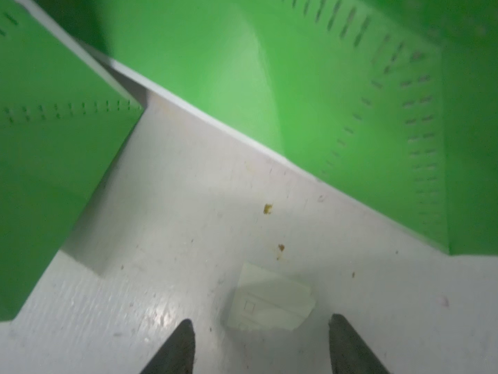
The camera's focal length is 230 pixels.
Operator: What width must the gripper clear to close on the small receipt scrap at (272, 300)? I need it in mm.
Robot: 33 millimeters.
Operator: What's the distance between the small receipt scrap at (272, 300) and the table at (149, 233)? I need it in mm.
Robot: 68 millimeters.
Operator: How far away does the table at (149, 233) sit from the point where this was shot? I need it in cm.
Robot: 12.1 centimeters.
